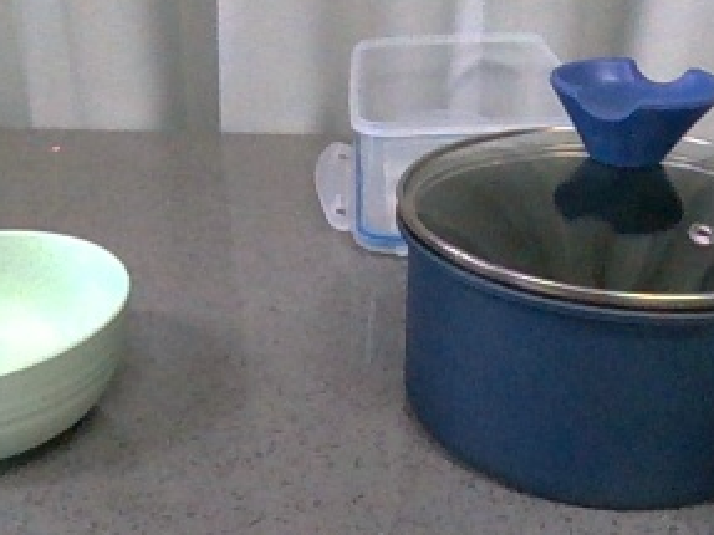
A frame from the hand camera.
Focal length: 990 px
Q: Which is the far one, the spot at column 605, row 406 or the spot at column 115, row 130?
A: the spot at column 115, row 130
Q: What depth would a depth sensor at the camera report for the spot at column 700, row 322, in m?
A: 0.307 m
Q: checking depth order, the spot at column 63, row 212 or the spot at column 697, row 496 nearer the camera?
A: the spot at column 697, row 496
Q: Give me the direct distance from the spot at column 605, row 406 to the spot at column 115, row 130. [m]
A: 0.538 m
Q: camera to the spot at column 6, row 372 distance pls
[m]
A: 0.333 m
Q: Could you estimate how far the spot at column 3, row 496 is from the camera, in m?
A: 0.356 m
